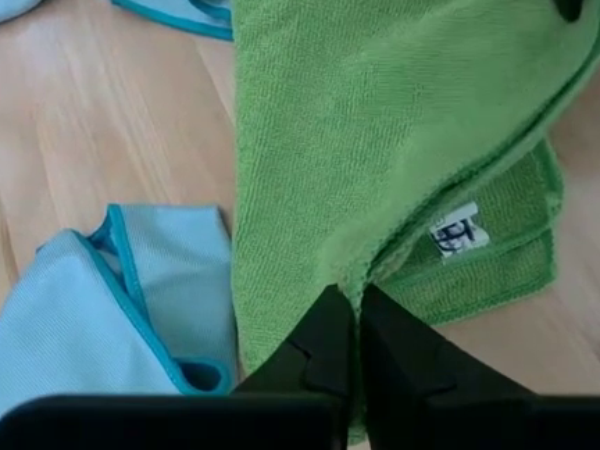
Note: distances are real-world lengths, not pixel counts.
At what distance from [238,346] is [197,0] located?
19.8 cm

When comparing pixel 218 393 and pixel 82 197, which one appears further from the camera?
pixel 82 197

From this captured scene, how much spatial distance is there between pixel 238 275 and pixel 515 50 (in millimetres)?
152

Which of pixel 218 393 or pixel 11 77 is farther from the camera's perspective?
pixel 11 77

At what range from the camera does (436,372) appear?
0.208 ft

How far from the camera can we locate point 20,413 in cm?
3.5

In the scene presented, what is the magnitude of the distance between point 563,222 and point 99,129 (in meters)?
0.272

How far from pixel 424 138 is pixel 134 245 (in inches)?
5.88

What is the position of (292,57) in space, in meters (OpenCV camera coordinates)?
(-0.004, -0.080, 0.216)

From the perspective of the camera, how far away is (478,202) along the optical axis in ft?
0.593

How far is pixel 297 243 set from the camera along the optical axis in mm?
204

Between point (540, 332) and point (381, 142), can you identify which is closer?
point (540, 332)

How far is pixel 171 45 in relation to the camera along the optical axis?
0.926 feet

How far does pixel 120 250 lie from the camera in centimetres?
22.5

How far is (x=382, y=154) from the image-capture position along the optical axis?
0.641ft

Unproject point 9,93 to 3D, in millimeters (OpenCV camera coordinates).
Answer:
(-224, -101, 345)

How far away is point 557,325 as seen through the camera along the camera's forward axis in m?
0.171

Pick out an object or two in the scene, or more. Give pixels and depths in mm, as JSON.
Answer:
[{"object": "white tag", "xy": [460, 229], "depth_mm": 181}]
